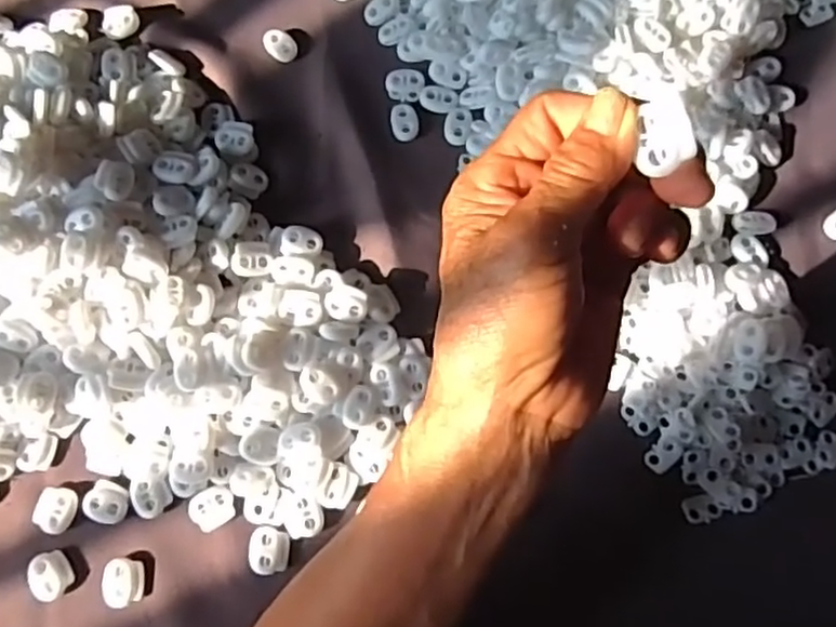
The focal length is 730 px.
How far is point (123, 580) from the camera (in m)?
0.36
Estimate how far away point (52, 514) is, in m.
0.37
